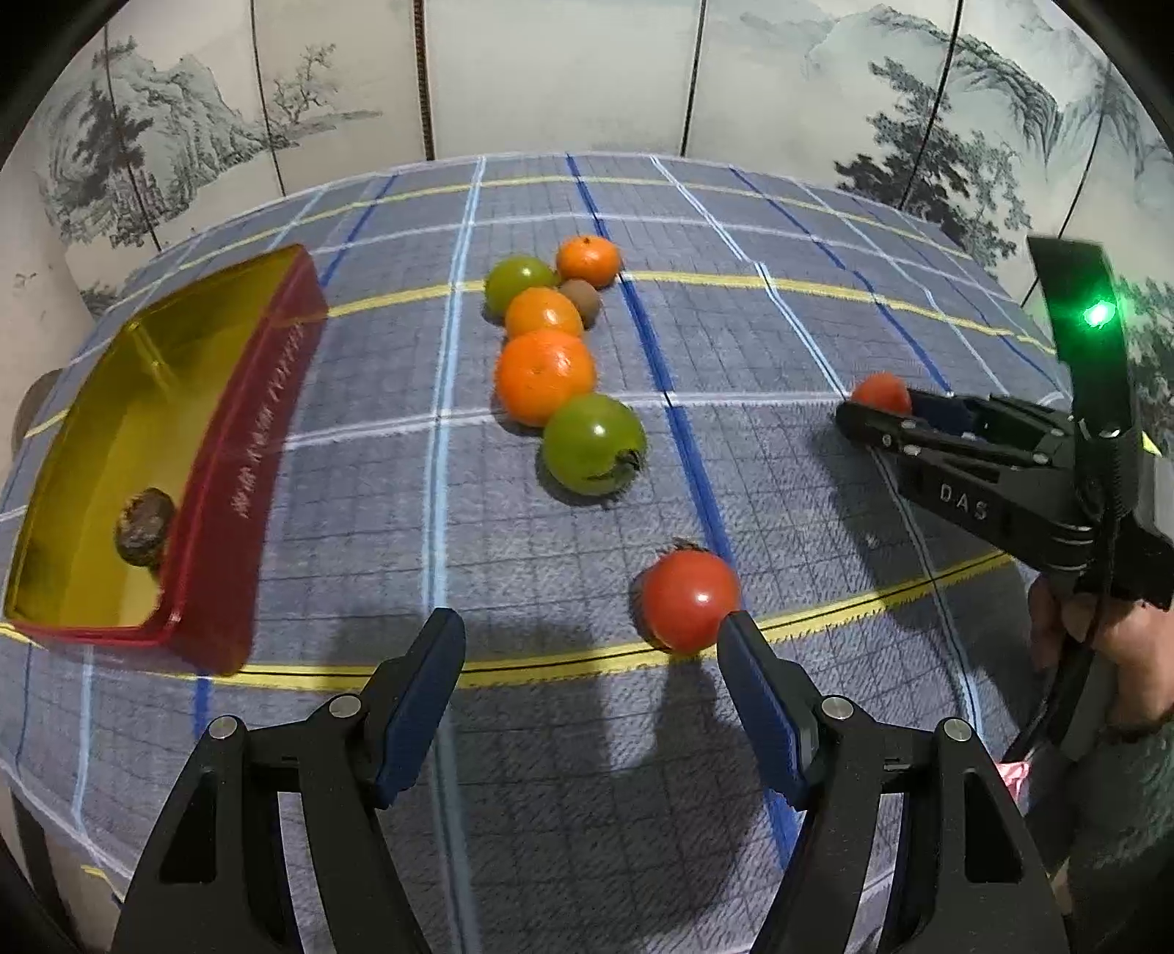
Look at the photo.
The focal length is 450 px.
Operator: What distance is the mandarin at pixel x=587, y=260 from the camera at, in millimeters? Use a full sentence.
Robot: The estimated depth of the mandarin at pixel x=587, y=260 from the camera is 229 mm.
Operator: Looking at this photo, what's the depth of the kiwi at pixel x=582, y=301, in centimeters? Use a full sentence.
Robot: Seen from the camera, the kiwi at pixel x=582, y=301 lies at a depth of 21.1 cm.
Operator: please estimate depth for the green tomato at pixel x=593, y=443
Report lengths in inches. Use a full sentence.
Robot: The green tomato at pixel x=593, y=443 lies at roughly 5.8 in from the camera.
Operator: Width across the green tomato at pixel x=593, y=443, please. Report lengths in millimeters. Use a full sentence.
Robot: The estimated width of the green tomato at pixel x=593, y=443 is 37 mm.
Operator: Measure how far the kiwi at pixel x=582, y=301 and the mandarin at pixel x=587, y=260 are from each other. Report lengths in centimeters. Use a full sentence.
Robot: The kiwi at pixel x=582, y=301 and the mandarin at pixel x=587, y=260 sit about 4.0 cm from each other.
